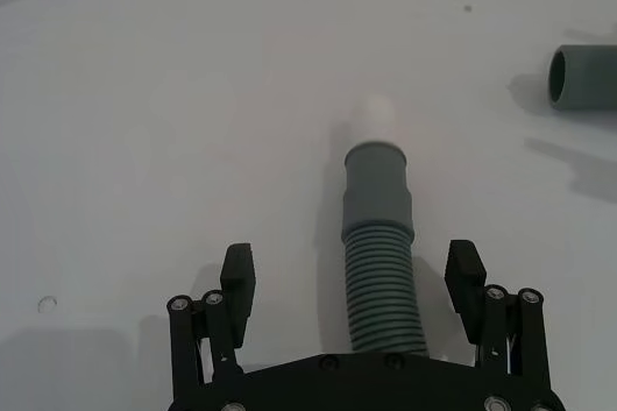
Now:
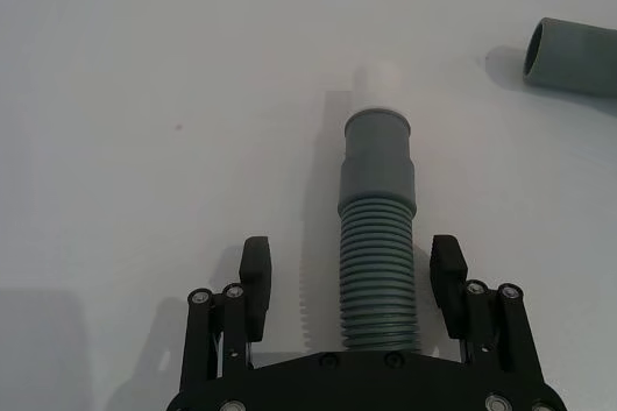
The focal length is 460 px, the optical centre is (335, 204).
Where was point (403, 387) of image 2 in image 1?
on the gripper
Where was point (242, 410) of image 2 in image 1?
on the gripper
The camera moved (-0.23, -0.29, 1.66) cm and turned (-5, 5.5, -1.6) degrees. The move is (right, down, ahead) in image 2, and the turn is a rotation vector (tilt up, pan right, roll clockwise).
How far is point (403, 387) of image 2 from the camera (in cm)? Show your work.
In image 1: it moves with the camera, so can't triangulate
Depth ≈ 10.6 cm
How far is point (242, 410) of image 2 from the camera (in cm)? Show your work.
In image 1: it moves with the camera, so can't triangulate
Depth ≈ 10.3 cm
